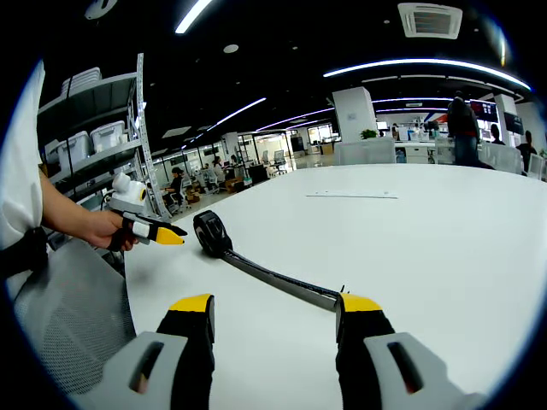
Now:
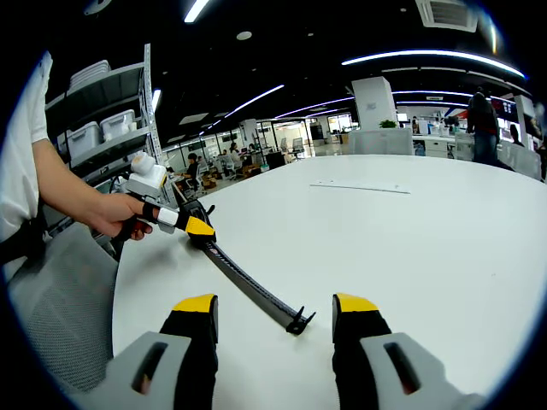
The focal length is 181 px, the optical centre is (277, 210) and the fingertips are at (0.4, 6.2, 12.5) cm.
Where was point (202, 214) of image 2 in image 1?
[220, 224]
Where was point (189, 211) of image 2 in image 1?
[206, 222]
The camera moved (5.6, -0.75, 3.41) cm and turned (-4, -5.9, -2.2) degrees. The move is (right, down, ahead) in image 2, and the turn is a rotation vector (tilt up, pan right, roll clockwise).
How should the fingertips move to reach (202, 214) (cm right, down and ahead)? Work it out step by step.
Match in image 1: (220, 224)
Lens distortion: small
Without the rotation = (220, 224) rotated by (4, 5.9, 2.2) degrees = (240, 209)
Shift in x = 240 - 202 = 38 px
Pixels from centre = 240 - 277 = -37 px
Depth = (focal length * move right - pixels from centre * move ahead) / shift = (181 * 5.6 - (-37) * 3.41) / 38 = (1013.6 - (-126.17)) / 38 = 1139.77 / 38 = 30.0 cm
Right of the camera ~ -13.2 cm
Down from the camera ~ 0.8 cm
Offset = (right, down, depth) - fingertips = (-13.2, 0.8, 30.0) - (0.4, 6.2, 12.5) = (-13.6, -5.4, 17.5) cm
Would the fingertips close on that exact spot? no
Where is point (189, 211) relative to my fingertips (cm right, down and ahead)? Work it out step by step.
Match in image 1: (206, 222)
Lens distortion: too large to triangulate
Depth ~ 30.0 cm
Right of the camera ~ -15.9 cm
Down from the camera ~ 0.2 cm
Offset = (right, down, depth) - fingertips = (-15.9, 0.2, 30.0) - (0.4, 6.2, 12.5) = (-16.3, -6.0, 17.5) cm
Would the fingertips close on that exact spot? no
